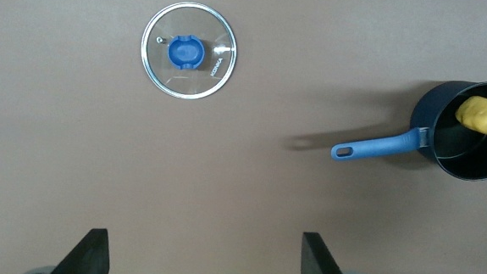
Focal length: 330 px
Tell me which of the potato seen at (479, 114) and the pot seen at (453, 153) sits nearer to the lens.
the potato
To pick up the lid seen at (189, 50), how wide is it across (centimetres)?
17.1 cm
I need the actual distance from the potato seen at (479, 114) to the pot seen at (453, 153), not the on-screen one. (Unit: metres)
0.138 m
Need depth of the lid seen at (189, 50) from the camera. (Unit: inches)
21.7 in
